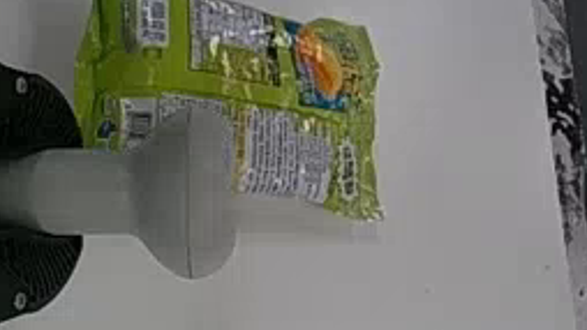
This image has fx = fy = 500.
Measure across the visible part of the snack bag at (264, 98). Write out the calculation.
Real size ≈ 22.4 cm
Opposite edges: (82, 44), (372, 131)
Size in pixels = sqrt((372 - 82)^2 + (131 - 44)^2) = 303 px
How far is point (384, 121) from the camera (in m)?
0.44
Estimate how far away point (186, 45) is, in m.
0.31
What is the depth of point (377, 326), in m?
0.39
